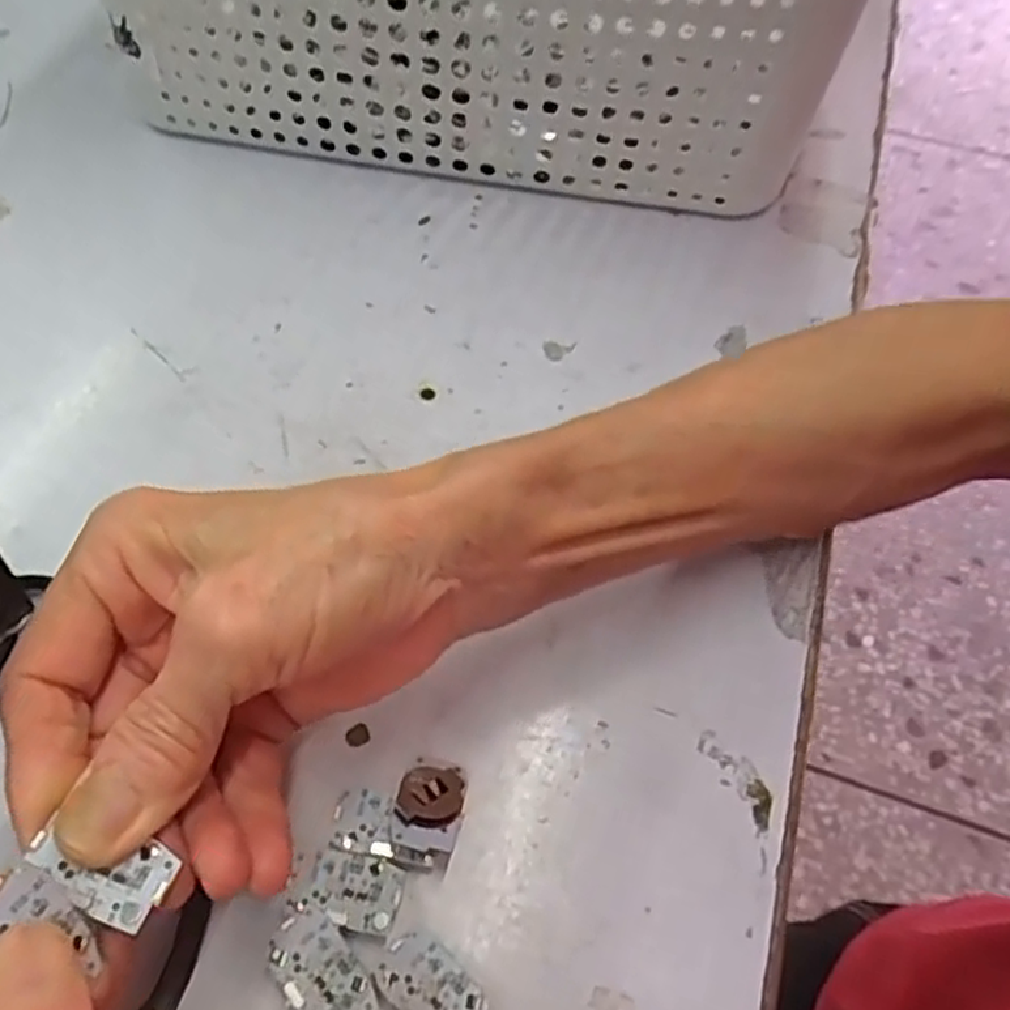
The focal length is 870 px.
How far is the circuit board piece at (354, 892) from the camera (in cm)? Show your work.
Opposite edges: (292, 882), (396, 917)
Real size ≈ 2.8 cm
Size in the image = √((396 − 292)² + (917 − 882)²) = 110 px
Depth = focal length × real size / size in the image = 870 × 2.8 / 110 = 22.1 cm
